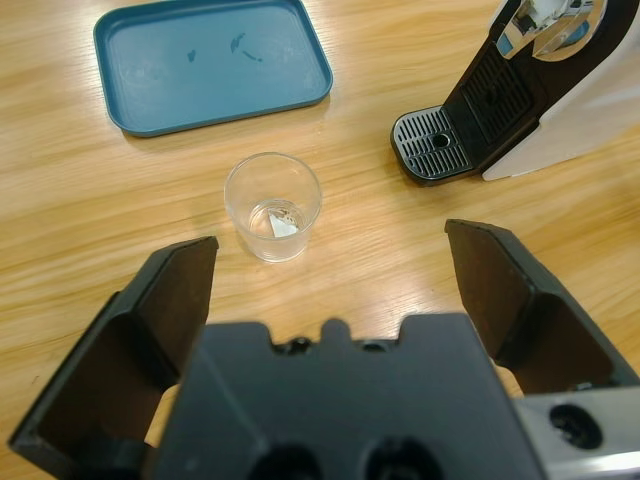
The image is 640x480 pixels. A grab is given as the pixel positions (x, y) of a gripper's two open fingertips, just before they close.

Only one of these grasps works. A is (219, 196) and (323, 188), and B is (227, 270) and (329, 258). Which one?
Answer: A

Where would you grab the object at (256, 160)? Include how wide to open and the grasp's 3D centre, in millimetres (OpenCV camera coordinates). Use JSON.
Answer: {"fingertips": [[218, 207], [326, 201]], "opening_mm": 90, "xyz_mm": [-44, -46, 251]}

